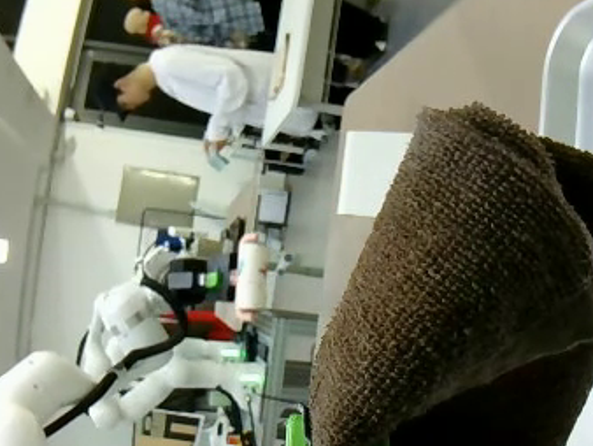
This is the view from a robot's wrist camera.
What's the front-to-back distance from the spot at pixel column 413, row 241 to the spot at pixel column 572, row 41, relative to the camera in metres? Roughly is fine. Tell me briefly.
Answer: By about 0.34 metres.
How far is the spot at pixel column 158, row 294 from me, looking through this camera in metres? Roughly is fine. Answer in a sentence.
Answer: I'd estimate 1.19 metres.
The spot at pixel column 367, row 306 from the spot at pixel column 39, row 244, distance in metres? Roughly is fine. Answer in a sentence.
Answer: That's roughly 5.95 metres.
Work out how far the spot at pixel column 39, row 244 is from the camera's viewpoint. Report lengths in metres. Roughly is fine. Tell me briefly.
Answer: About 5.57 metres.
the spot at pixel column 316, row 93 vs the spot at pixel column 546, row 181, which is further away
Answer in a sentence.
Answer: The spot at pixel column 316, row 93 is the more distant one.
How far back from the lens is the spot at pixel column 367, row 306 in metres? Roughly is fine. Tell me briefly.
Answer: Maybe 0.12 metres.
